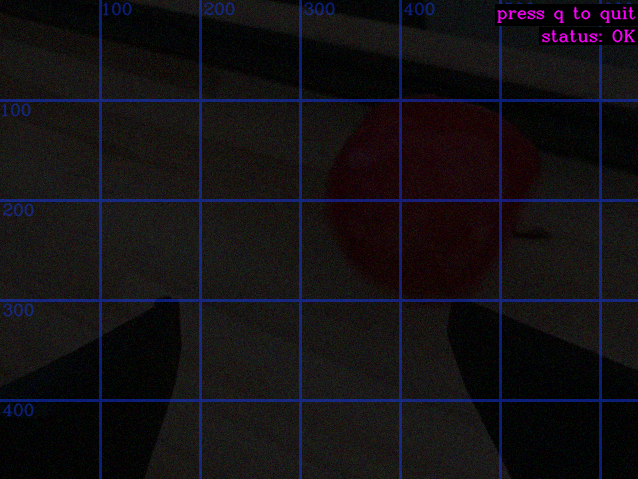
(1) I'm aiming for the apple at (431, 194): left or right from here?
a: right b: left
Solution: a
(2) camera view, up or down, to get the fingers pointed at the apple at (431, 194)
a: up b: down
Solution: a
